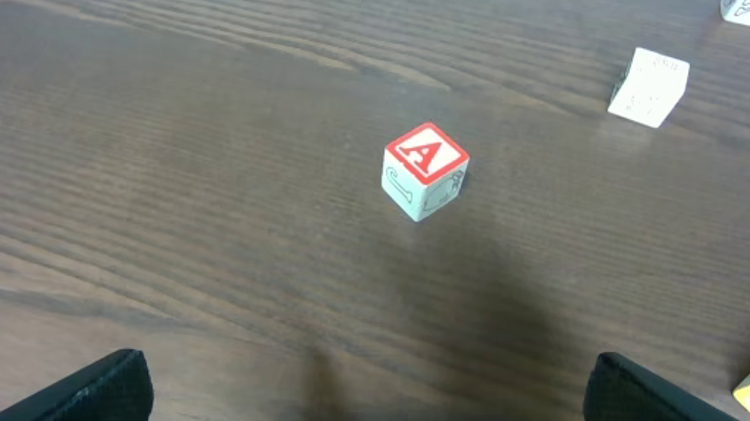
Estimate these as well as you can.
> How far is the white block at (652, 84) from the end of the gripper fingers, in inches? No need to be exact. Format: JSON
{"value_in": 10}
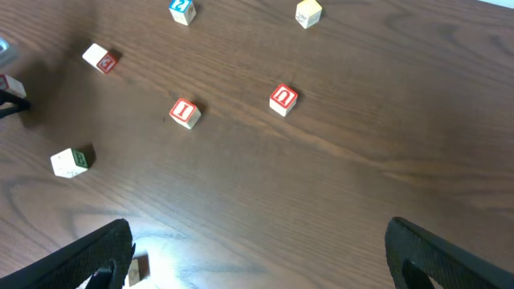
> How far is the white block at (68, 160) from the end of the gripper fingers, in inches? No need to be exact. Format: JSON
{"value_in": 15}
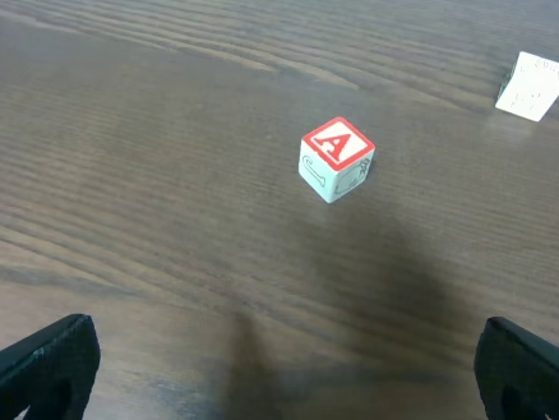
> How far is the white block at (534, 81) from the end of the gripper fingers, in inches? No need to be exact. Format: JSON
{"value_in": 10}
